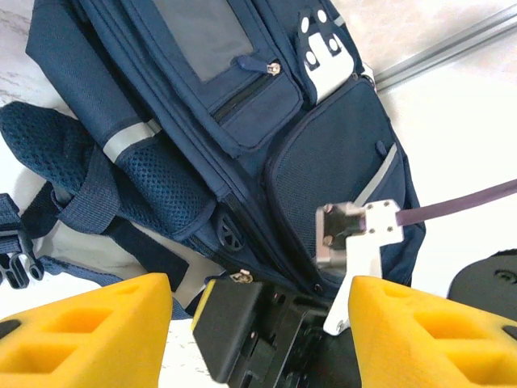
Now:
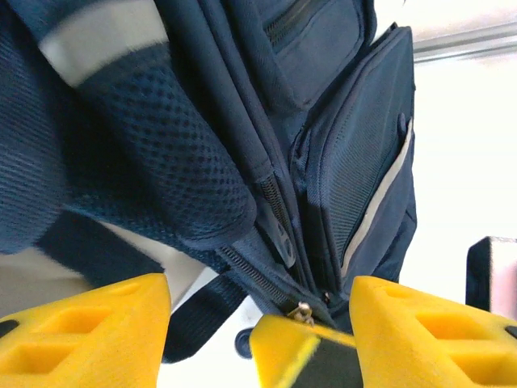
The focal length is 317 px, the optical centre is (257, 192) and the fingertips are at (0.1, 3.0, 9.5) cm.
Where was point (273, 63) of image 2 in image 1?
[218, 130]
